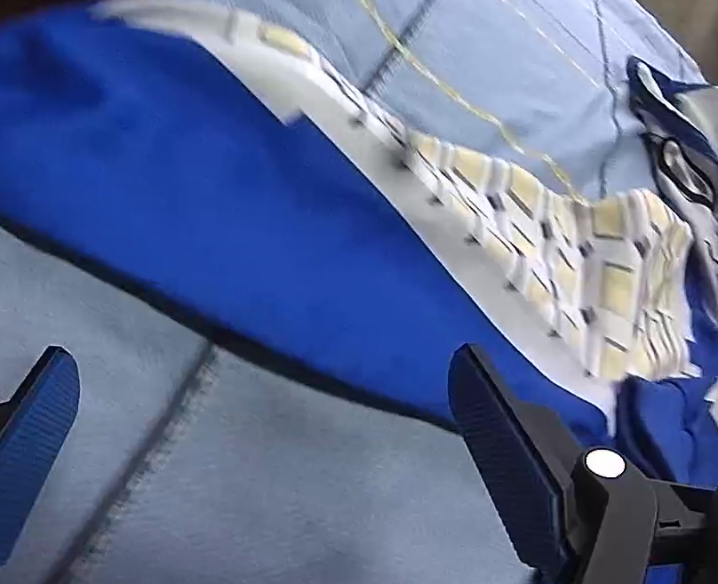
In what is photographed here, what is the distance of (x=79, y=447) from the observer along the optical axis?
0.12 m

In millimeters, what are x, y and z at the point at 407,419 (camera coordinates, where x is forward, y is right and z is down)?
(178, 17, 42)

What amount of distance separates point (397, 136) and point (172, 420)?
0.13m

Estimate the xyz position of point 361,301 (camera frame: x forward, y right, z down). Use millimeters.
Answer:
(174, 1, 3)

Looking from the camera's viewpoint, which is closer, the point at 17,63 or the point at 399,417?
the point at 17,63

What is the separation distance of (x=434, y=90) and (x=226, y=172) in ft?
0.46

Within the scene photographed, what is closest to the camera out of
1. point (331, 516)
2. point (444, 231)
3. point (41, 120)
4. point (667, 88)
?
point (41, 120)

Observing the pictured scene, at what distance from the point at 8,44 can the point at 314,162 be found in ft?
0.36

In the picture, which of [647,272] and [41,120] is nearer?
[41,120]

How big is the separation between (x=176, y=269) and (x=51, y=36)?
3.40 inches

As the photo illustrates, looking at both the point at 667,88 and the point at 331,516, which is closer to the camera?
the point at 331,516

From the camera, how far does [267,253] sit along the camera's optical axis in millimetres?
160

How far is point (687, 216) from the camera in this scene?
34.1cm

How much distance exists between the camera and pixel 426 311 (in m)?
0.19

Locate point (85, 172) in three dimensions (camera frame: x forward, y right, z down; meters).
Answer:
(0.131, -0.073, -0.031)

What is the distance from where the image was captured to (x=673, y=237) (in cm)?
28.1

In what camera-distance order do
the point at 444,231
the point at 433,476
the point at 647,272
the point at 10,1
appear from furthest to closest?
the point at 10,1, the point at 647,272, the point at 444,231, the point at 433,476

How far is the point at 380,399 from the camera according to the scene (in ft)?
0.57

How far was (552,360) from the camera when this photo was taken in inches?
8.63

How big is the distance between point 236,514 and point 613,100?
388 millimetres

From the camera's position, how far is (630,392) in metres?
0.22

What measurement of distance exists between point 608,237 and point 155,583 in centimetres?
24.9

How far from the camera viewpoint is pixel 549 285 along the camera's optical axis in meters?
0.24
